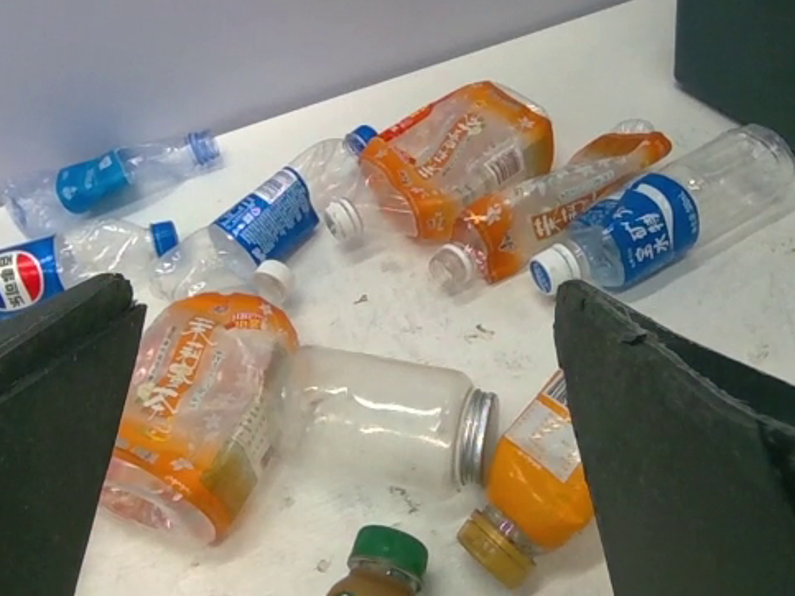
Query: Split the photo with one vertical cut so the orange bottle seen at <198, 423> and the green cap seen at <387, 545> land in different parts: is the orange bottle seen at <198, 423> in the left or right part?
Result: left
Query: After a horizontal flip of this photo, the gripper would be on which side of the orange bottle seen at <198, 423>: left or right?
Result: left
